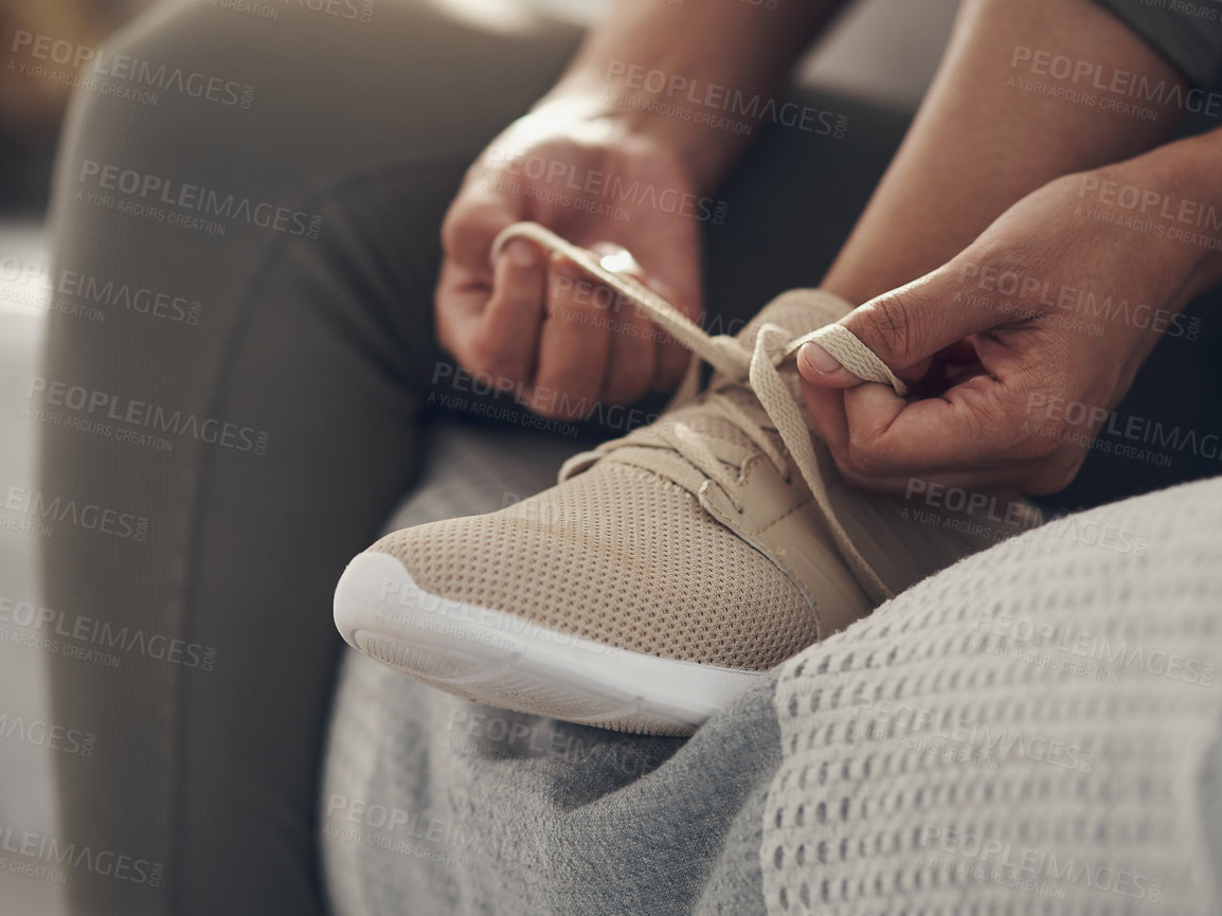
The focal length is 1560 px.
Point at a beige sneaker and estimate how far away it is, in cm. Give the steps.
Position in the image: (660, 544)
Edge pixels: (377, 658), (1029, 506)
Size in pixels = √((1029 − 377)² + (658 − 506)²) = 669 px
True size ≈ 22.0 cm
Depth = focal length × true size / size in pixels = 1560 × 22.0 / 669 = 51.3 cm
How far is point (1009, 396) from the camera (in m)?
0.504
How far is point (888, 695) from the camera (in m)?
0.421
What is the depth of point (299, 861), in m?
0.645
